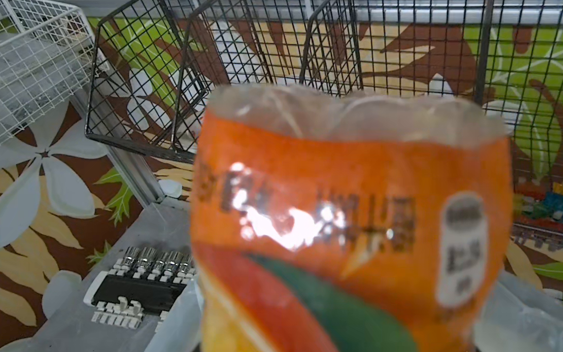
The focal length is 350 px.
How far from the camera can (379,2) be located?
0.875ft

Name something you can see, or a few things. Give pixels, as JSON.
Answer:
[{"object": "orange-labelled plastic bottle", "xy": [345, 258]}]

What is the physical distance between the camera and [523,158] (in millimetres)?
336

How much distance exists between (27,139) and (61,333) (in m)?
0.28

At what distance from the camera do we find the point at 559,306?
0.17 metres

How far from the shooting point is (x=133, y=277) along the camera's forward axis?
0.63m

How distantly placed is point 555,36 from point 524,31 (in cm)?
2.3

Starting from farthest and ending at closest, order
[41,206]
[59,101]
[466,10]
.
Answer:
[41,206], [59,101], [466,10]

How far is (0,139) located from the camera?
41.4 cm

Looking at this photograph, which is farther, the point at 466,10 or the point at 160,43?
the point at 160,43

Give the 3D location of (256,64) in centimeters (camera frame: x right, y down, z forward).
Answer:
(-2.9, -12.8, 42.2)

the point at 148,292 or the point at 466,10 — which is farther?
the point at 148,292

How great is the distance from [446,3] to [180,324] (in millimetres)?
276

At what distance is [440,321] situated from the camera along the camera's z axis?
0.172ft

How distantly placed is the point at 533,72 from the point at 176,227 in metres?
0.63

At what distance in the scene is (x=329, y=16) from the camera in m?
0.30

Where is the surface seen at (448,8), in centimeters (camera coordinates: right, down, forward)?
(12.9, -12.1, 24.1)

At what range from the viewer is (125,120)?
2.198 ft
